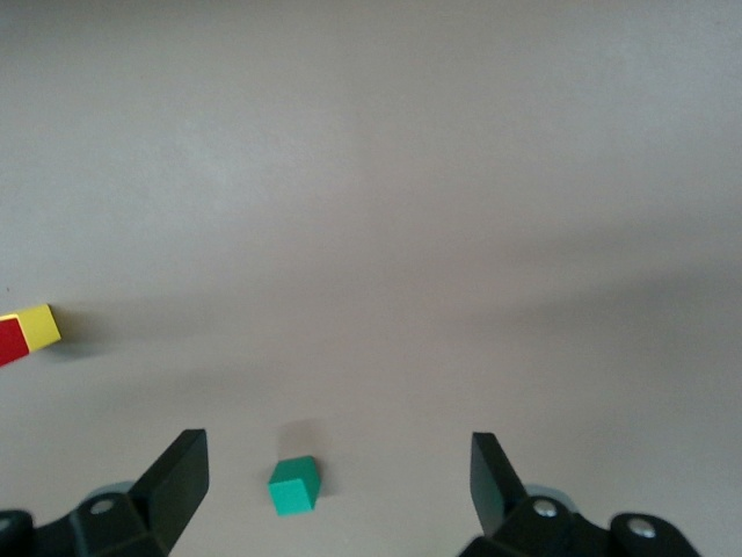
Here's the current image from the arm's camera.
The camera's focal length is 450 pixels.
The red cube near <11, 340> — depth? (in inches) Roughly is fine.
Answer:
Looks like 21 inches.
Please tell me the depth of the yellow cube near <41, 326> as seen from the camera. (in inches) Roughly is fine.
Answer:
22 inches, roughly.
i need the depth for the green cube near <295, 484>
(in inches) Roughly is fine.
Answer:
Somewhere near 22 inches.
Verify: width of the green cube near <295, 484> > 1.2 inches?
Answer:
yes
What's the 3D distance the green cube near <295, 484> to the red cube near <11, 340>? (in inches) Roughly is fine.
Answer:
Roughly 15 inches.
